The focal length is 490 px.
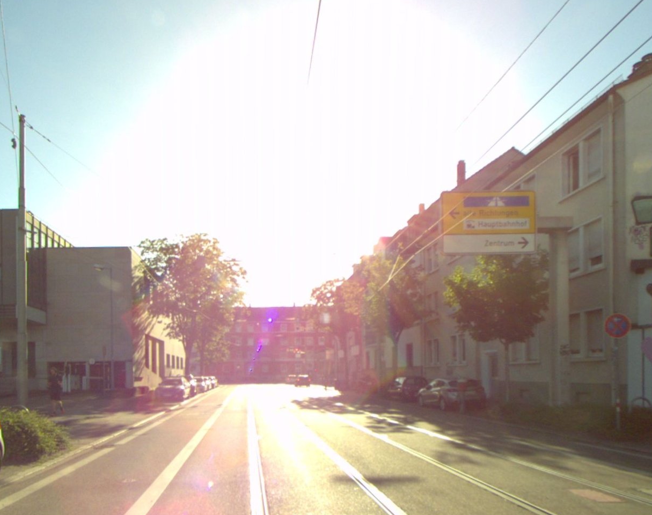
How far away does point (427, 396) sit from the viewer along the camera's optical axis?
76.4 feet

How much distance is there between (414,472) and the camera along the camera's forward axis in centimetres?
784

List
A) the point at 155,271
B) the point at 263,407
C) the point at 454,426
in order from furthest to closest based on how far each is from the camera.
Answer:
the point at 155,271, the point at 263,407, the point at 454,426

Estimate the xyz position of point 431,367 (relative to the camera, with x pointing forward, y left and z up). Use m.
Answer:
(33.25, -6.77, -7.38)

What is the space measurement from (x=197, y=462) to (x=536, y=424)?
11.0 m

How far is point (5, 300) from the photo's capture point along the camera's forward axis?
32.2 metres

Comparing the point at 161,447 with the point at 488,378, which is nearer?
the point at 161,447

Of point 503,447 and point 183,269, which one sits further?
point 183,269

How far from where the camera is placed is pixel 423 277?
30.9m

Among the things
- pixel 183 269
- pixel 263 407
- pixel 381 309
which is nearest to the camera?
pixel 263 407

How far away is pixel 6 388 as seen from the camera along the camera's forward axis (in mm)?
30972

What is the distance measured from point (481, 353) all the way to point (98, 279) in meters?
28.3

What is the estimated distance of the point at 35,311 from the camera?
33.7 m

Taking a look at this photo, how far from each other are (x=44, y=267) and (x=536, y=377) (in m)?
35.0

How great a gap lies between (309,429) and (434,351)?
68.0 feet

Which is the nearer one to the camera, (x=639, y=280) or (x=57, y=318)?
(x=639, y=280)

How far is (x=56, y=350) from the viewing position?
3536 cm

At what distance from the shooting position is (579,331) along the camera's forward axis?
19.8 meters

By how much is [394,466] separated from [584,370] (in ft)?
43.9

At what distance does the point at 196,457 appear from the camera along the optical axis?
30.1ft

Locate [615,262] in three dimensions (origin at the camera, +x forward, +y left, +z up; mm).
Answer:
(18142, -9207, -426)

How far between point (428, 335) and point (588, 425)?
21.0 metres

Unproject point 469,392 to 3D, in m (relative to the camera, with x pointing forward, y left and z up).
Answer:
(21.16, -5.92, -5.75)
